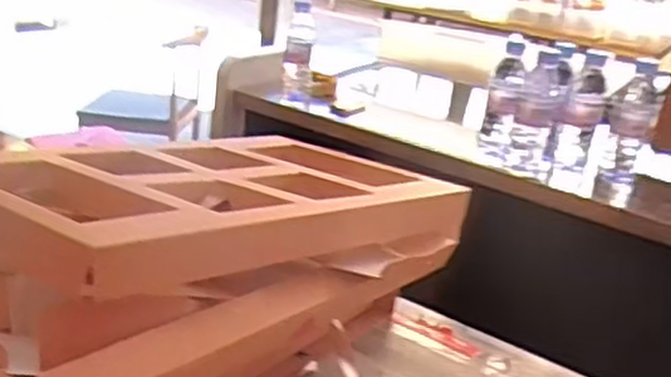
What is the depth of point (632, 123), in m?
1.18
